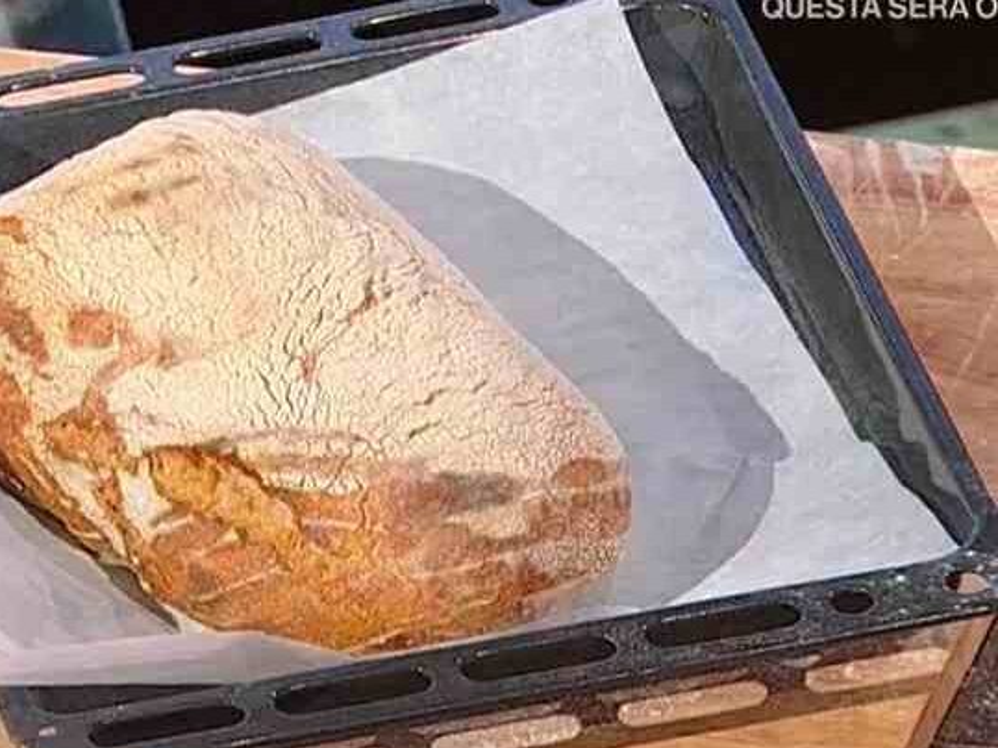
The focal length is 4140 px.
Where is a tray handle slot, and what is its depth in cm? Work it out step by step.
Position in the image: (723, 624)
Endpoints: (647, 637), (798, 613)
Span in pixels = √((798 − 647)² + (637 − 613)²) = 153 px
Physical span ≈ 6.6 cm
Depth = focal length × physical span ÷ span in pixels = 4140 × 6.6 ÷ 153 = 178.6 cm
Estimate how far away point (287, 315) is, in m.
1.84
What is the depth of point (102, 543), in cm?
187.3
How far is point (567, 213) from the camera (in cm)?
207.8
